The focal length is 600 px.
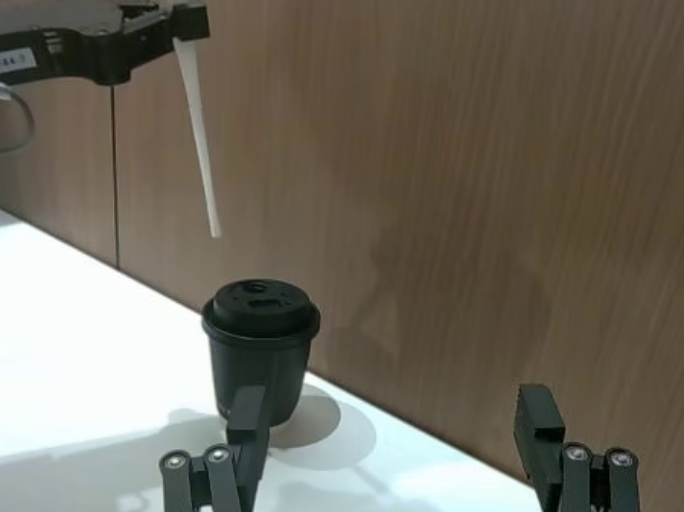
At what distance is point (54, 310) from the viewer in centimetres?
62.1

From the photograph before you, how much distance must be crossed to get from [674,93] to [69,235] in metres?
0.714

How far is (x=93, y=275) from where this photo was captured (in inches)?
27.91

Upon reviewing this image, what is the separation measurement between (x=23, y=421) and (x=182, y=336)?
17.2 cm

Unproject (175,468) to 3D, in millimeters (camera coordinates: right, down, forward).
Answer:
(-41, 53, 148)

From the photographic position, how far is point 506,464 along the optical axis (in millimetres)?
451

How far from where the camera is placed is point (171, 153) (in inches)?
24.18

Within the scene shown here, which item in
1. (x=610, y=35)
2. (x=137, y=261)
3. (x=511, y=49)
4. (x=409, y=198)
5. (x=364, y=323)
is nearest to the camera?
(x=610, y=35)

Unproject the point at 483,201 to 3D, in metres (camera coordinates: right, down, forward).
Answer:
(0.098, -0.037, 0.414)

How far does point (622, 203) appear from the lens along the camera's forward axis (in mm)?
358

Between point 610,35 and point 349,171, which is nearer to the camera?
point 610,35

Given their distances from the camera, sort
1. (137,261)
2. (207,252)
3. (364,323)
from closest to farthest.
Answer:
(364,323)
(207,252)
(137,261)

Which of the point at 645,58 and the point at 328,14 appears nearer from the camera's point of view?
the point at 645,58

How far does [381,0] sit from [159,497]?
0.373 meters

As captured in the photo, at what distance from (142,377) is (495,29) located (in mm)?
394

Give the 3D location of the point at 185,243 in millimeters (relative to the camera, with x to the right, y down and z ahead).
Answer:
(-165, -13, 635)

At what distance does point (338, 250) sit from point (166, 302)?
9.89 inches

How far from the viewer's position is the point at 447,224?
17.16 inches

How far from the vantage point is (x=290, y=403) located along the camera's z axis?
1.501ft

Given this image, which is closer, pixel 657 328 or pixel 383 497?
pixel 657 328

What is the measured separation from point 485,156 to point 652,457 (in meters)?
0.228

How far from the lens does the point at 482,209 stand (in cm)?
41.6

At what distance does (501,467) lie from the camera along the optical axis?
1.490ft
